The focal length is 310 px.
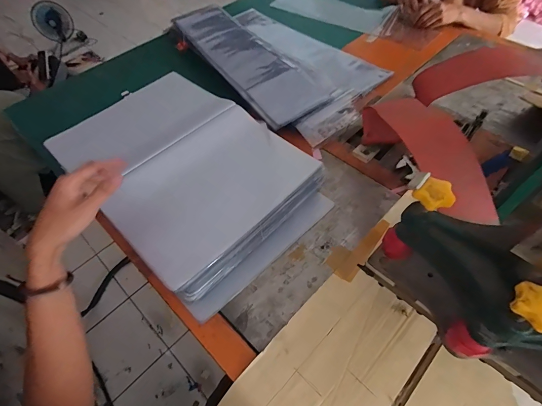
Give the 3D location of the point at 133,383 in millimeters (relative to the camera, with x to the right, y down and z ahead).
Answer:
(-510, 670, 1111)

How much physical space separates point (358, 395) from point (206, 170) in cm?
42.7

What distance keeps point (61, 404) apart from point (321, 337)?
0.347m

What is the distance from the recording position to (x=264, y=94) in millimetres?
706

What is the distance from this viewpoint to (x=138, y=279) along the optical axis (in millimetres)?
1318

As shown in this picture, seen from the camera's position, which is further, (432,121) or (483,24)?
(483,24)

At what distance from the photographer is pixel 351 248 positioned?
54.4 cm

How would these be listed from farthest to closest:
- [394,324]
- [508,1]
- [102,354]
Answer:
[102,354] > [508,1] > [394,324]

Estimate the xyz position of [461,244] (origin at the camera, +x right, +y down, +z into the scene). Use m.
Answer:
(0.199, 0.044, 0.326)

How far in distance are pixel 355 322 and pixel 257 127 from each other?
0.366 meters

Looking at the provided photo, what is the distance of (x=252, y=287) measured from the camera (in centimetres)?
50.4

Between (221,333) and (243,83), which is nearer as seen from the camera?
(221,333)

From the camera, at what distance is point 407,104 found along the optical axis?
0.523m

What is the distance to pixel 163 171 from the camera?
1.754 ft

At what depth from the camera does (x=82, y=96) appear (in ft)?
2.748

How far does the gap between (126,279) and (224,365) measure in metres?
1.039

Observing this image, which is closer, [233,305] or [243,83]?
[233,305]

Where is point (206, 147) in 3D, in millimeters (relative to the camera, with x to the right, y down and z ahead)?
(-118, -102, 566)

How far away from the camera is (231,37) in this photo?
85.2 cm

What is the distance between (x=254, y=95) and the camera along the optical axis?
70.9 centimetres

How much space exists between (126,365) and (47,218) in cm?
102.3

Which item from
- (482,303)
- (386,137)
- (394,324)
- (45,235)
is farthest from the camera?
(386,137)

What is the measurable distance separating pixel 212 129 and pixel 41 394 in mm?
460
